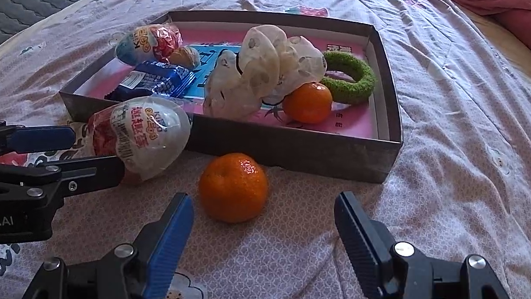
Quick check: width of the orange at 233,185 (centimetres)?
Close to 4 cm.
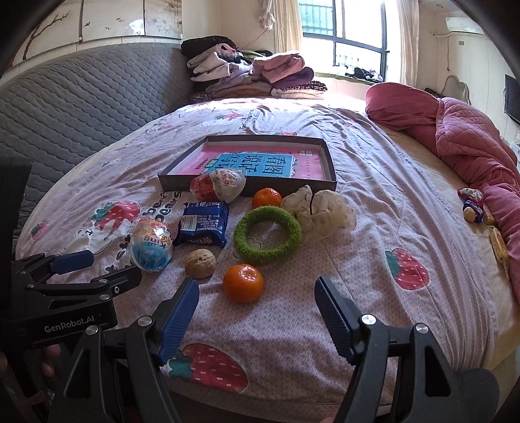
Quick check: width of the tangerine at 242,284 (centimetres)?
Close to 4 cm.
